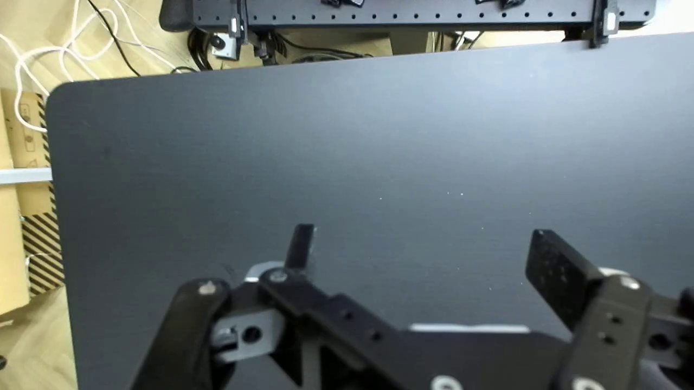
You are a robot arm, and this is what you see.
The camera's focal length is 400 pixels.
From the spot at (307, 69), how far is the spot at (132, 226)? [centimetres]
My estimate is 39.5 centimetres.
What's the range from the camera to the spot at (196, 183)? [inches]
The camera is 25.4 inches from the spot at (196, 183).
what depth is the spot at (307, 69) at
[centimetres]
Around 60.0 centimetres.
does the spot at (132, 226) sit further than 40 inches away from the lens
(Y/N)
N
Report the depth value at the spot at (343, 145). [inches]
The spot at (343, 145) sits about 23.9 inches away.
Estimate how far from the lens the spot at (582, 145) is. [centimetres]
Looks like 55.8 centimetres.
